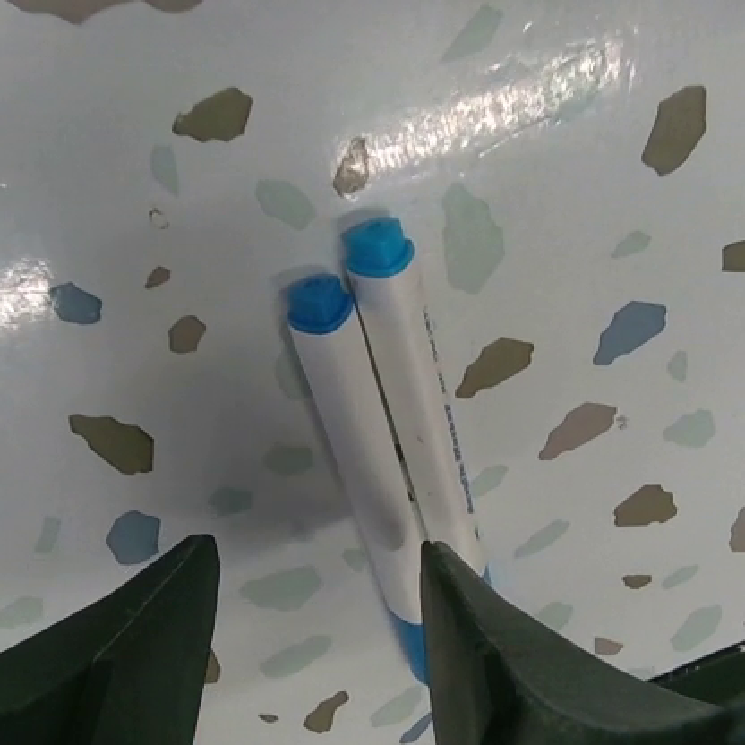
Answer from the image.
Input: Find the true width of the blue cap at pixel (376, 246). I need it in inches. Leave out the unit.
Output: 0.5
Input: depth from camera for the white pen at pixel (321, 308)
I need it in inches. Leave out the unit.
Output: 5.1
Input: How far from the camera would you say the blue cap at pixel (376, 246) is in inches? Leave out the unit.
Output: 4.9
